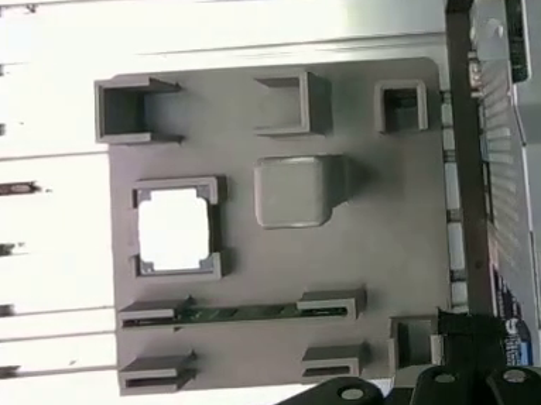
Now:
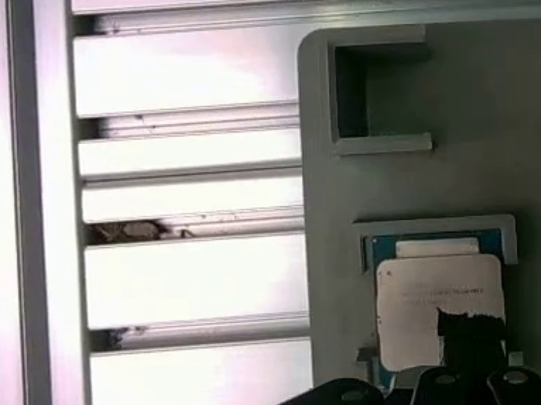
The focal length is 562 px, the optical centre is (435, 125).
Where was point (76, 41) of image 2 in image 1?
out of view
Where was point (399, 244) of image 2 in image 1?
[152, 193]
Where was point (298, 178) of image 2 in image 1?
[109, 158]
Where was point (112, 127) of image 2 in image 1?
[6, 129]
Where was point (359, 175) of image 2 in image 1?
[139, 156]
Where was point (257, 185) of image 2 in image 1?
[86, 162]
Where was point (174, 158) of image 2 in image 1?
[39, 147]
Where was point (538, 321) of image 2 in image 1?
[239, 238]
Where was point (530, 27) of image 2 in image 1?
[236, 72]
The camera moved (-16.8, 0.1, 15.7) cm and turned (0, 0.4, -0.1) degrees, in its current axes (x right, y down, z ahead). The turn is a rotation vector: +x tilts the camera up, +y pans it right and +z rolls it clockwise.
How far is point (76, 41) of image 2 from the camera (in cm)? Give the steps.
Match in image 1: out of view, so can't triangulate
Depth by eye ≈ 21.2 cm
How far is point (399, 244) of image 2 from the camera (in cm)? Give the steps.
Match in image 1: (152, 193)
Lens distortion: small
Without the rotation = (152, 193) rotated by (0, -0.4, 0.1) degrees = (147, 193)
Parallax in x = 147 - 399 = -252 px
Pixels from centre = 147 - 435 = -288 px
Depth = (focal length · move right - pixels from centre · move ahead) / parallax = (562 · (-16.8) - (-288) · 15.7) / (-252) = (-9441.6 - (-4521.6)) / (-252) = -4920 / (-252) = 19.5 cm
